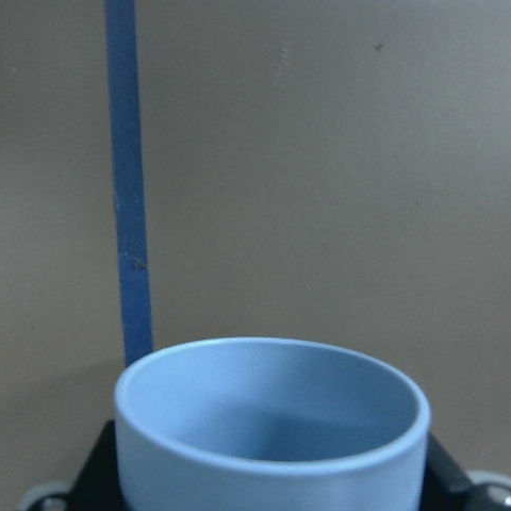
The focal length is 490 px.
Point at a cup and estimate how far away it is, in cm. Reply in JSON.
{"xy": [236, 423], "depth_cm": 15.3}
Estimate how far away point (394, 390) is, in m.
0.157
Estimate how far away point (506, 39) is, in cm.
19.0
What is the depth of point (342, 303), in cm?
18.5
